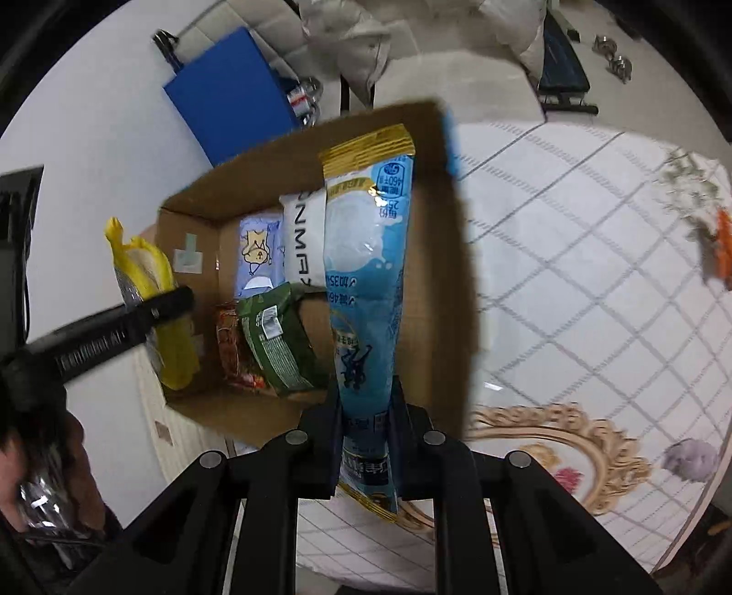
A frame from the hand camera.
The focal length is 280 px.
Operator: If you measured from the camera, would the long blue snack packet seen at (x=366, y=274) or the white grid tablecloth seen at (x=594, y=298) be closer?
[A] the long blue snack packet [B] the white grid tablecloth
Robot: [A]
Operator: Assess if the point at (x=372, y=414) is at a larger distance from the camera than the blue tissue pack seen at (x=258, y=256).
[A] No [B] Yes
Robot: [A]
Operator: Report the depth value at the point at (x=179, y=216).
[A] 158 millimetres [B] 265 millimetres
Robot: [B]
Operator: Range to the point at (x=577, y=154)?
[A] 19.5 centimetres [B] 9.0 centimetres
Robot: [A]
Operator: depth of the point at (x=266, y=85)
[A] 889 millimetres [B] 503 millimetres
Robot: [B]
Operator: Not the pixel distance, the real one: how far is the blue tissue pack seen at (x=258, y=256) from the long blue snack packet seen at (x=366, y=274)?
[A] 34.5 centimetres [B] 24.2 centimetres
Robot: [B]
